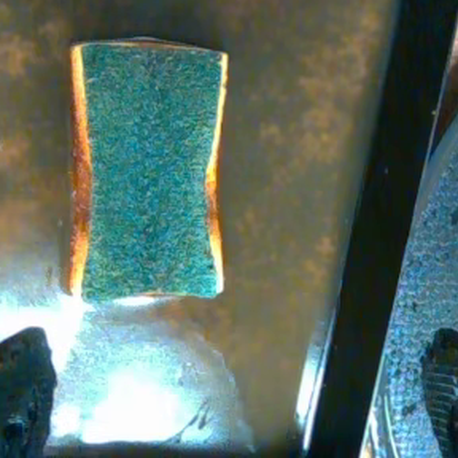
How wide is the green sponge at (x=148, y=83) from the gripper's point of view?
0.048 meters.
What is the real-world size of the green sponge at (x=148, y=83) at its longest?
0.085 meters.
